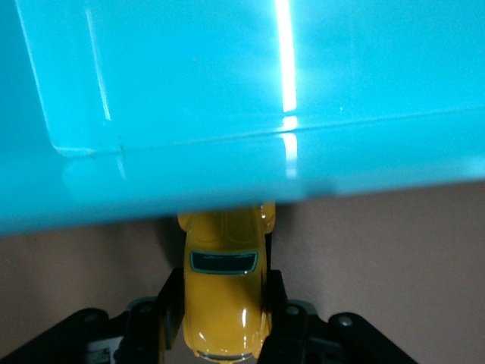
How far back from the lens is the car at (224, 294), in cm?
12.3 cm.

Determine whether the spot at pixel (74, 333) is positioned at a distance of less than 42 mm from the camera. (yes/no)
No.

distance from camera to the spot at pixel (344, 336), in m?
0.100 m.

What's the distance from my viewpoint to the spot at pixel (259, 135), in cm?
15.5 cm.

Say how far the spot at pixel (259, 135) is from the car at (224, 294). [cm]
8.1 cm.

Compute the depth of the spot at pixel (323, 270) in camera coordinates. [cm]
17.3 cm.

